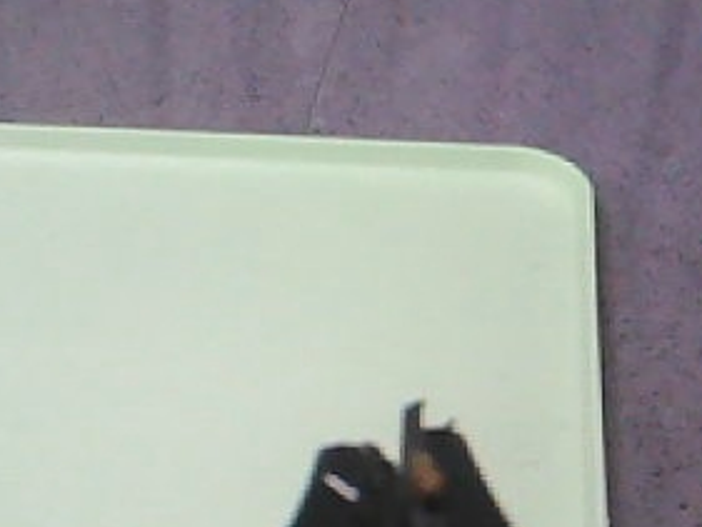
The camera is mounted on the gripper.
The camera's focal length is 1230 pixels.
Query: Camera-to-spot at (123,443) range? A rough figure will do. Reply in plain English.
Result: The estimated depth of the spot at (123,443) from the camera is 404 mm.
Query: Does the gap between the lens and the spot at (380,166) exceed 400 mm? Write 1 for yes and 0 for no.
Result: 1
Query: Tell me how far into the scene the light-green tray seen at (81,355) sits, measured from the camera. A rough figure will do. Reply in plain English.
Result: The light-green tray seen at (81,355) has a depth from the camera of 436 mm.
Query: Report the depth value at the spot at (248,156). A rough figure will do. Reply in plain English.
Result: In this image, the depth of the spot at (248,156) is roughly 538 mm.
Query: Please tell me the depth of the spot at (248,395) as seen from the camera. A rough figure will do. Reply in plain English.
Result: Along the camera's viewing axis, the spot at (248,395) is 420 mm out.
